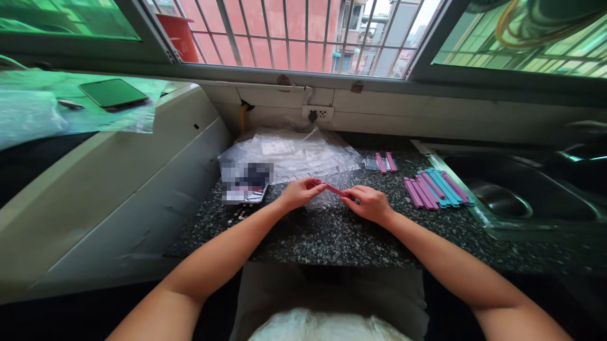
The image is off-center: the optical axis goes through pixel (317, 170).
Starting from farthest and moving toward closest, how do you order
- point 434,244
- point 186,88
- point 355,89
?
point 355,89 → point 186,88 → point 434,244

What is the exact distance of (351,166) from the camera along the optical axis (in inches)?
18.84

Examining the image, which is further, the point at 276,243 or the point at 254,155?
the point at 254,155

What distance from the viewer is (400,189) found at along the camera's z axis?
0.42 m

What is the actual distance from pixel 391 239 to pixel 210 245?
1.100 feet

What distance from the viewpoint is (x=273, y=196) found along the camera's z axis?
14.78 inches

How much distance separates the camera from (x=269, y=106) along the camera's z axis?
24.24 inches

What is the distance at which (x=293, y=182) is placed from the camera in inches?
12.28

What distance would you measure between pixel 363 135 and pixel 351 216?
0.48 metres

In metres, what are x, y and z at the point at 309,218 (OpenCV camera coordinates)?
(-0.019, 0.144, 0.338)

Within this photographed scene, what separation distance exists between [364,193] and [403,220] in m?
0.10

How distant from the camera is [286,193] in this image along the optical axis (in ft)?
0.98

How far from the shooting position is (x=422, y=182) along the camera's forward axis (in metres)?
0.43

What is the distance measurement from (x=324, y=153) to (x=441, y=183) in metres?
0.36

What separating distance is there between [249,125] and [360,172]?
1.606 ft

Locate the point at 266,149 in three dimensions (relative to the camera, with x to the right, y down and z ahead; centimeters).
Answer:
(-16.5, -9.0, 48.2)

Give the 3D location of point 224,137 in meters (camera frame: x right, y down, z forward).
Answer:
(-0.334, -0.157, 0.539)

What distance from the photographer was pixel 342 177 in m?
0.44

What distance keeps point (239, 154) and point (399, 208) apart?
1.662ft

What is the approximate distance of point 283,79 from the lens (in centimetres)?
47.4

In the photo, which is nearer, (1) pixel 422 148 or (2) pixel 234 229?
(2) pixel 234 229

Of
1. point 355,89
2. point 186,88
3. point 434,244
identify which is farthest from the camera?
point 355,89
